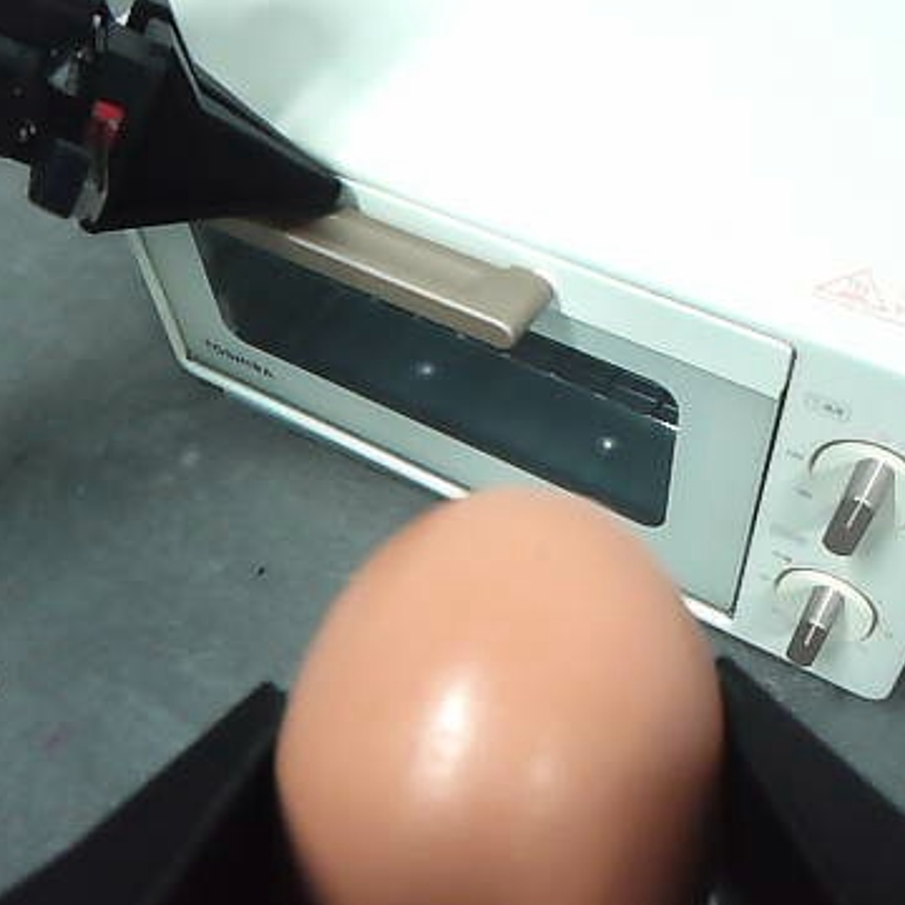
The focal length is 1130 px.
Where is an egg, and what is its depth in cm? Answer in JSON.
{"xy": [501, 747], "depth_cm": 8.9}
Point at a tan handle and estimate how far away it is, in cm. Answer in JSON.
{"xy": [373, 257], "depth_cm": 38.1}
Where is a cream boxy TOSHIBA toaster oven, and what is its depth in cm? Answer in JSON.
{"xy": [717, 237], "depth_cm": 35.5}
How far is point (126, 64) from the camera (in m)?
0.341
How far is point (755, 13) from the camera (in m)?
0.432
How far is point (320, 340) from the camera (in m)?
0.546
